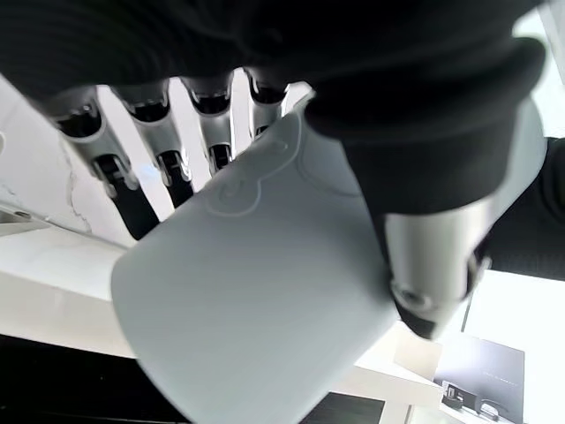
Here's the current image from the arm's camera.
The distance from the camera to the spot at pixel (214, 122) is 15.2 cm.
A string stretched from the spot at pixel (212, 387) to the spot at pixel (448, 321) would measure 9.0 cm.
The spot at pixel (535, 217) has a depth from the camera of 13.5 cm.
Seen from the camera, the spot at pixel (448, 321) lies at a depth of 10.6 cm.
